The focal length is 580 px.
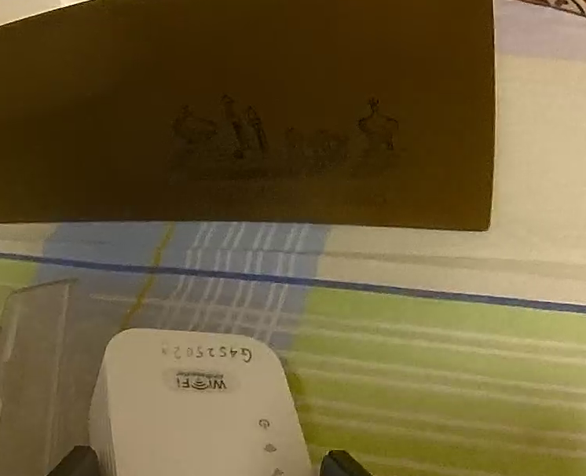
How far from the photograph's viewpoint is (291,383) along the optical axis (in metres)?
0.209

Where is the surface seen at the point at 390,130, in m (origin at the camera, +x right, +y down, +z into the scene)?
(0.036, -0.039, 0.209)

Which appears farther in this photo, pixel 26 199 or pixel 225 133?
pixel 26 199

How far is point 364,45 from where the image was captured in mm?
184

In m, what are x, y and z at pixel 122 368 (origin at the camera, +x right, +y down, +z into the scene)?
(-0.042, 0.032, 0.139)

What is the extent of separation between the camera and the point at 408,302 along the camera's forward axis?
22.3 centimetres

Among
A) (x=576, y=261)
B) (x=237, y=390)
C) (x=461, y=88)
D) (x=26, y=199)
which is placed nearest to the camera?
(x=237, y=390)

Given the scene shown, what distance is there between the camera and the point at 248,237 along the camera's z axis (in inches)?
10.34

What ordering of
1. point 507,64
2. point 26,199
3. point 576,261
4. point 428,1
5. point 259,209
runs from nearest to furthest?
point 428,1, point 576,261, point 259,209, point 26,199, point 507,64

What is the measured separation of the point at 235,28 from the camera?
18.7 cm

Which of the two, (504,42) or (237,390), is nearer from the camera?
(237,390)

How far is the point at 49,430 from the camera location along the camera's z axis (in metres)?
0.151

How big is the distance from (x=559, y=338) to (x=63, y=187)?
0.233 metres

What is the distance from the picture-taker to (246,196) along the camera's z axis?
0.834ft

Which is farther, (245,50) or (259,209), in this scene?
(259,209)

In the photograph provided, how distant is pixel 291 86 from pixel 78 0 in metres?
0.352

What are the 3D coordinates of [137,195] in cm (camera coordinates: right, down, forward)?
(-7.2, -2.1, 26.8)

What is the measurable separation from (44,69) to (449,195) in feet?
0.549

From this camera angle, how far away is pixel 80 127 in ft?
0.783

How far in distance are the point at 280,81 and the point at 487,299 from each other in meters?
0.111

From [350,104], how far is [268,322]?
0.296ft

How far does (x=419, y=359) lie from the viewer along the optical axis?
20.6cm

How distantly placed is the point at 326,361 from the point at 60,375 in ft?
0.314
